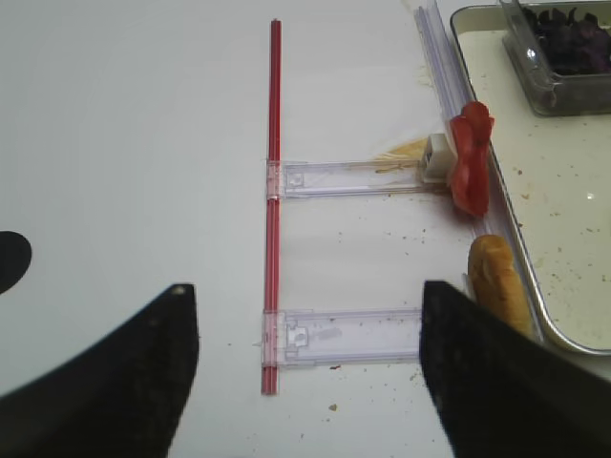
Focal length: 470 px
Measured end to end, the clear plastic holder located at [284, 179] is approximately 13.4cm.
